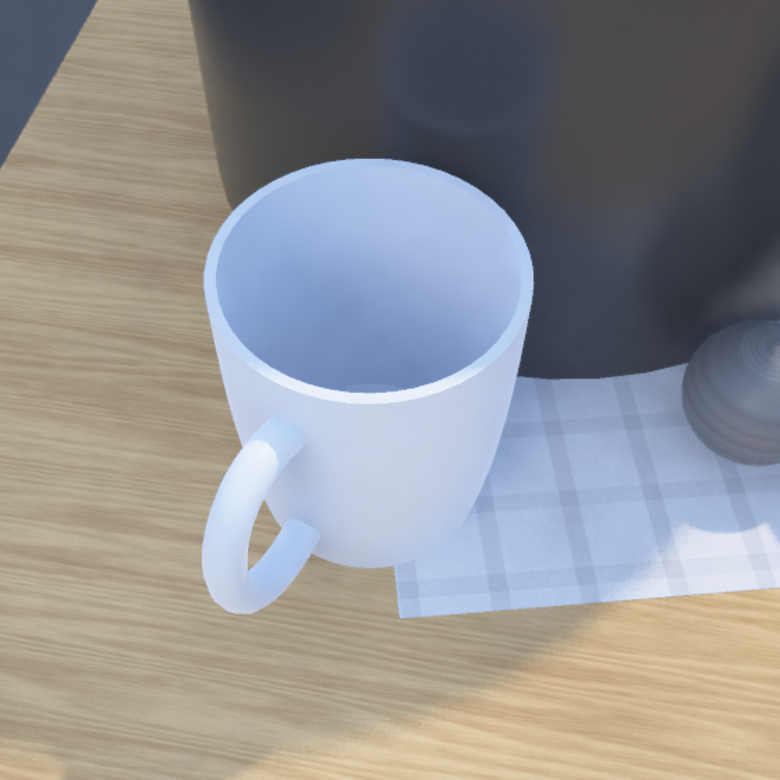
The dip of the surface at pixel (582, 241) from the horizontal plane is 89 degrees.
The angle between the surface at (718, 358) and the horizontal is 48 degrees.
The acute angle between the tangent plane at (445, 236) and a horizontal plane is 89 degrees.
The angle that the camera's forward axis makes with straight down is 36 degrees.
